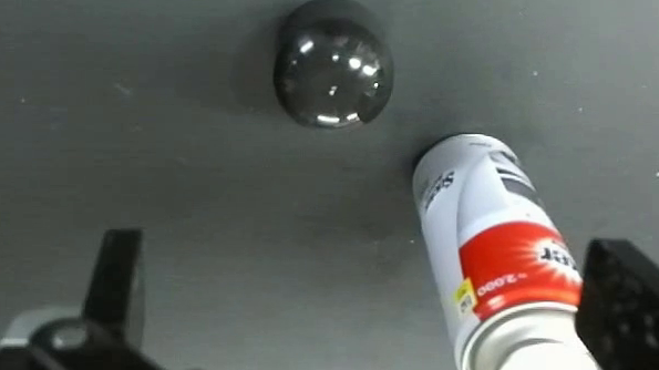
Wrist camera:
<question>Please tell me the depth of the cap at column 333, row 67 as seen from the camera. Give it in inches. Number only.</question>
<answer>13.5</answer>
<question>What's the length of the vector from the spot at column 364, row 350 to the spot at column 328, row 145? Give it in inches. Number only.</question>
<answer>5.1</answer>
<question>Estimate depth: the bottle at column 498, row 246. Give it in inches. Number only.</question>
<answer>12.4</answer>
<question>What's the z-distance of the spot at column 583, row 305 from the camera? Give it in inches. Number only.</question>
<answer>6.8</answer>
